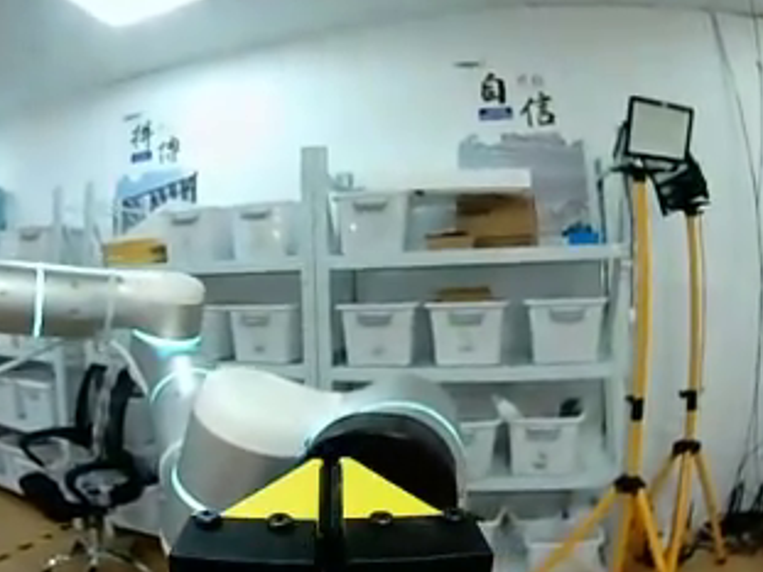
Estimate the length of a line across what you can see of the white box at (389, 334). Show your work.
True span ~ 25.1 cm
Opposite edges: (345, 336), (414, 333)
Span in the image = sqrt((414 - 345)**2 + (336 - 333)**2) = 69 px
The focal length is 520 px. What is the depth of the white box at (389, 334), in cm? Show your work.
Distance from the camera = focal length * true span / span in the image = 520 * 25.1 / 69 = 189.2 cm
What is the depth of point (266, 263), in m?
2.03
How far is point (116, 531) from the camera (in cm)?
228.0
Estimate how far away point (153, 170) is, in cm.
281.9
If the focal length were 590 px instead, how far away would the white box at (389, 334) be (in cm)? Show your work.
Distance from the camera = focal length * true span / span in the image = 590 * 25.1 / 69 = 214.6 cm
